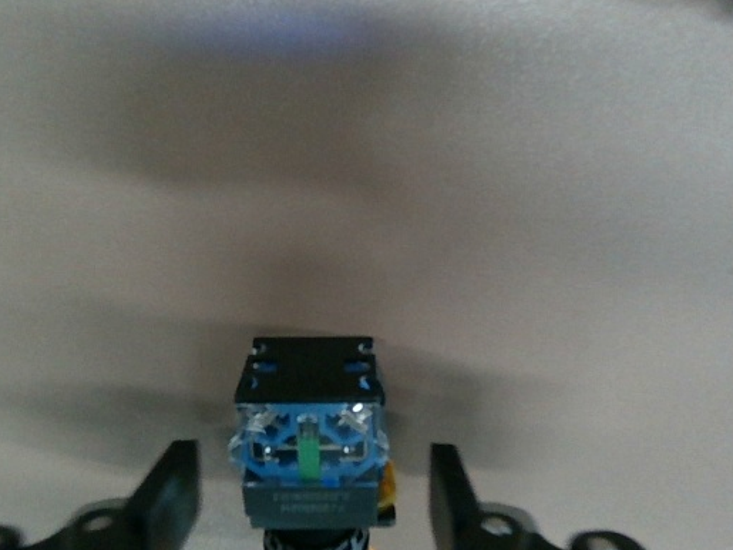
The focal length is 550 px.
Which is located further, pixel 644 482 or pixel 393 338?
pixel 644 482

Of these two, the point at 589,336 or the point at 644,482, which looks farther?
the point at 644,482

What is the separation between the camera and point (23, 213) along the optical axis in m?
0.129

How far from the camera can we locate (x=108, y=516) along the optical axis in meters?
0.118

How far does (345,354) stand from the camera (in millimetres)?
140

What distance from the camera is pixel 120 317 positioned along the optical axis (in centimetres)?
14.2

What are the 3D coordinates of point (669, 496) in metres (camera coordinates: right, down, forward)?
(0.097, 0.071, 0.178)

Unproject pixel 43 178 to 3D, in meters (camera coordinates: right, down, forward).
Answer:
(-0.075, -0.022, 0.126)

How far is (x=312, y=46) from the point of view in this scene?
11.7cm

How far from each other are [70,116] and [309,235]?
0.060 m

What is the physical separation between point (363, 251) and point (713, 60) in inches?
3.52

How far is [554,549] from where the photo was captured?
0.376 feet

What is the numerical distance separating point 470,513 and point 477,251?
2.39 inches

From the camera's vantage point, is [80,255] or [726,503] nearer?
[80,255]

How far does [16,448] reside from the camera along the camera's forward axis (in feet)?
0.519

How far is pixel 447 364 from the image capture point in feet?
0.500

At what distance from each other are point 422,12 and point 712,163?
78mm

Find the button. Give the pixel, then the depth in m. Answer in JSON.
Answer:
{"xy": [308, 459], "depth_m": 0.130}
